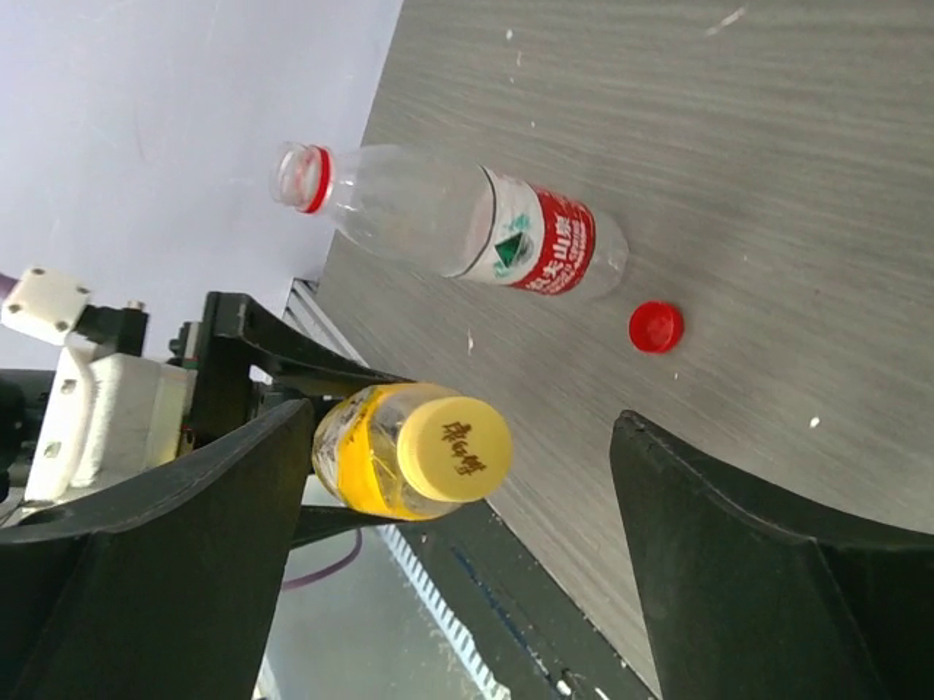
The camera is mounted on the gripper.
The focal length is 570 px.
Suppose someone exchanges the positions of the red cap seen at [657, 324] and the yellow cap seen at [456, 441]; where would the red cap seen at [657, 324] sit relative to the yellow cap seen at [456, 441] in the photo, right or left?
left
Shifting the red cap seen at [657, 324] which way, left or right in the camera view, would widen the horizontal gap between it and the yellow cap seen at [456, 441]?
right
